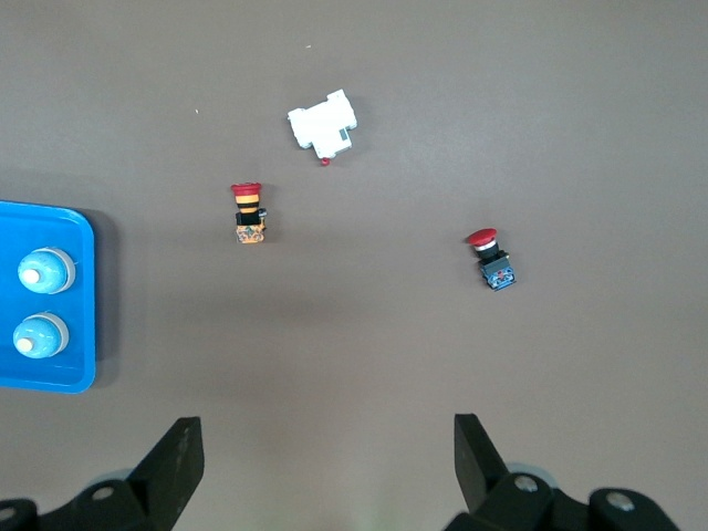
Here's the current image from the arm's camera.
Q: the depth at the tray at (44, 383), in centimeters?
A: 60.4cm
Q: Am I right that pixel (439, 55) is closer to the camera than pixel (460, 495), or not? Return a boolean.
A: True
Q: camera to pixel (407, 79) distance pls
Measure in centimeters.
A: 54.4cm
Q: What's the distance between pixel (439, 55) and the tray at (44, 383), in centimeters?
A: 70.3cm
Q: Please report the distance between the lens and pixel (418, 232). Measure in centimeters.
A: 58.1cm
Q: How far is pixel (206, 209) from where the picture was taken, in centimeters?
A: 58.1cm
